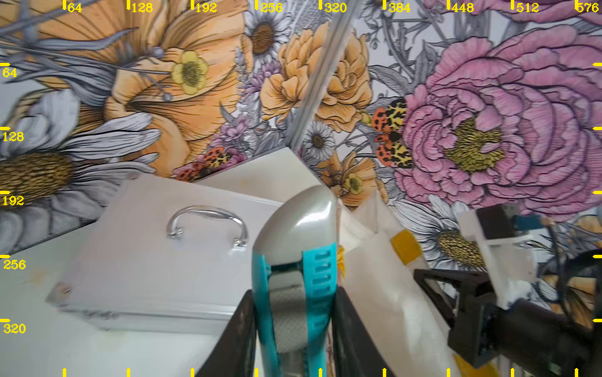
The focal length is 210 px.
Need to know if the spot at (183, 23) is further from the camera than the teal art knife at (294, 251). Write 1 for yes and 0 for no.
1
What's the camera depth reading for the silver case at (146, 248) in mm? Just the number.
250
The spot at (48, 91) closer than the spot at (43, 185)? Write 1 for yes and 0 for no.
1
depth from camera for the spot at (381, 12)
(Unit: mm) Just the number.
456
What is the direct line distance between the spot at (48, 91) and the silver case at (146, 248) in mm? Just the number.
198
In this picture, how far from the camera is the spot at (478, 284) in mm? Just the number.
228
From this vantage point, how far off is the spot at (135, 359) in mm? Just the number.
302
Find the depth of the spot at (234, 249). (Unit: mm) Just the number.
284
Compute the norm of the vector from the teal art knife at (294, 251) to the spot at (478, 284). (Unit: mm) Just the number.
259
